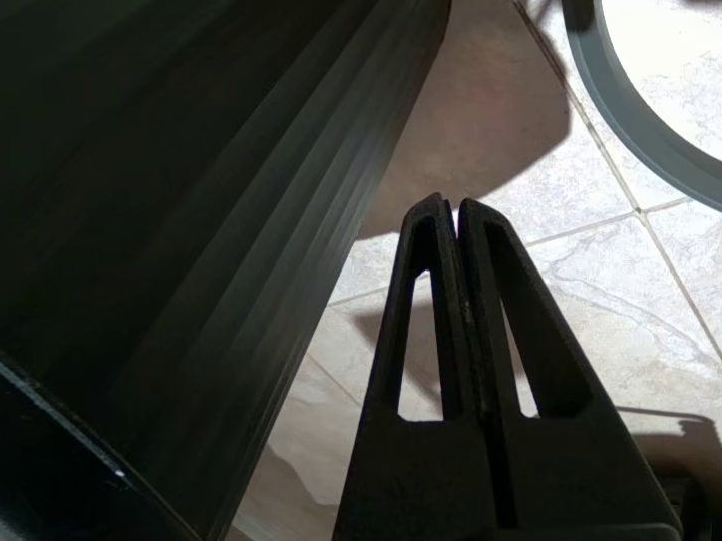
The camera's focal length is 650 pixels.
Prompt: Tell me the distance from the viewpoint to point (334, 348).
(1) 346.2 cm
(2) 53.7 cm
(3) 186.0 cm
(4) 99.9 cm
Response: 2

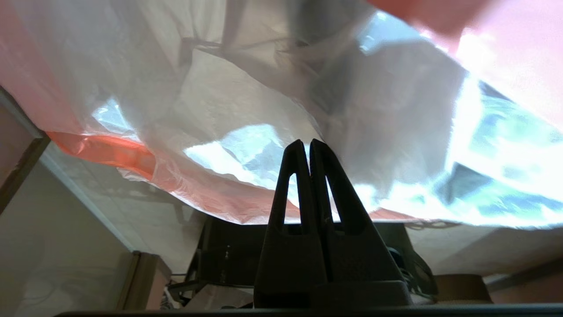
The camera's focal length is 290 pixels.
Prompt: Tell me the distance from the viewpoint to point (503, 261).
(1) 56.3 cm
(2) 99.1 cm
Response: 2

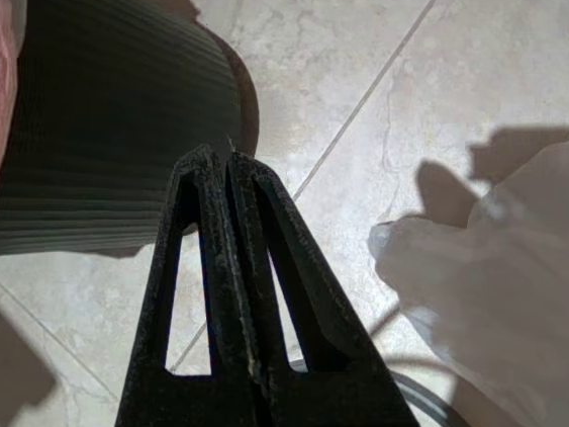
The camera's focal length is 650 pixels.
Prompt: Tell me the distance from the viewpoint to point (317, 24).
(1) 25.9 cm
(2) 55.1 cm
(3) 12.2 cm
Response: 2

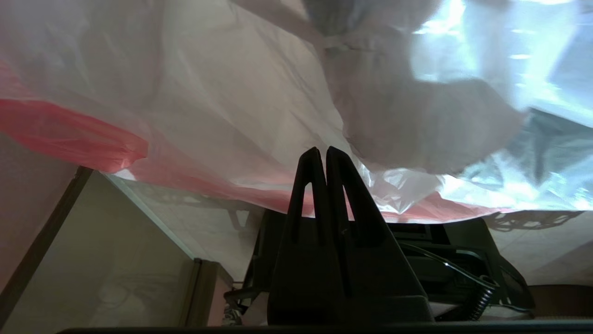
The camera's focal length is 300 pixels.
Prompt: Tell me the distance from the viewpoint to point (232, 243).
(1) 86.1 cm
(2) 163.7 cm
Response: 1

